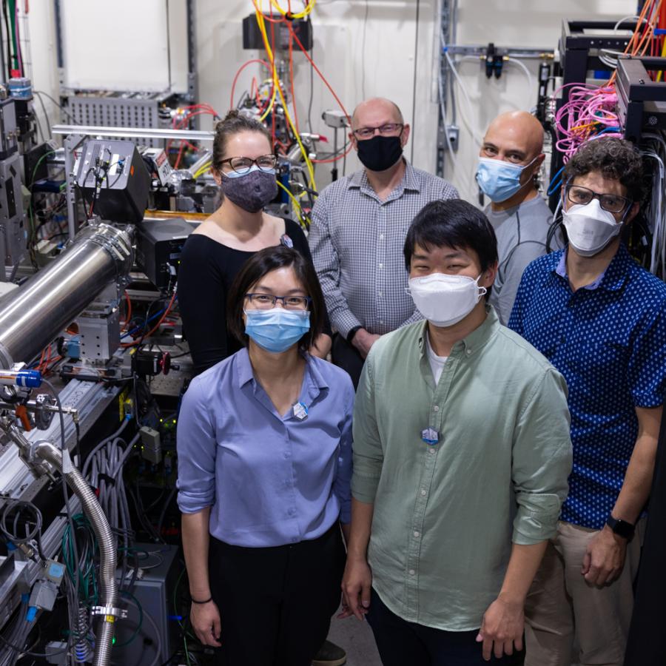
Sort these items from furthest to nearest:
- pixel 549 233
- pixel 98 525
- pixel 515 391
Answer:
pixel 549 233 → pixel 98 525 → pixel 515 391

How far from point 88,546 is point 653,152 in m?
1.62

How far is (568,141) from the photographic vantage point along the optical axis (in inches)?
98.4

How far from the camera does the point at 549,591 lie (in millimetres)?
2059

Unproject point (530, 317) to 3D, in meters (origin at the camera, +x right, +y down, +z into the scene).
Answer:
(0.43, -0.03, 1.98)

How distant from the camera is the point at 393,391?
65.3 inches

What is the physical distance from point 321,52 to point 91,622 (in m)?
3.73

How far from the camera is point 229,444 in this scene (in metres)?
1.78

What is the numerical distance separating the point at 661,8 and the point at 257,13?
266 centimetres

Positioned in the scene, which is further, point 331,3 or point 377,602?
point 331,3

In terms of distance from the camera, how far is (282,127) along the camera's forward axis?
15.7 feet

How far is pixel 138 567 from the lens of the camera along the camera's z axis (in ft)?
8.07

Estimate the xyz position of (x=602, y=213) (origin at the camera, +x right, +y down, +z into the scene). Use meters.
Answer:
(0.54, -0.24, 1.82)

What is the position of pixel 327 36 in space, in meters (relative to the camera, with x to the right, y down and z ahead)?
(-0.03, -1.68, 5.13)

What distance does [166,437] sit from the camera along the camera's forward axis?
2.59 meters

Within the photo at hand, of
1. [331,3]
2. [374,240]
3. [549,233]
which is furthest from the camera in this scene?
[331,3]

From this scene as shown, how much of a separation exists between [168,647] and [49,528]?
1.83ft

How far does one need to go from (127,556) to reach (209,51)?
3582 millimetres

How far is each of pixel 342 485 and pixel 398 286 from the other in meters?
0.96

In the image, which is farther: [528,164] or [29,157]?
[29,157]

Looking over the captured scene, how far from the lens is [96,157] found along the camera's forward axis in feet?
8.39

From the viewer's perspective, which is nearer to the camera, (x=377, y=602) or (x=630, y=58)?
(x=377, y=602)

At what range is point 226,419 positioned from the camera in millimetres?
1771
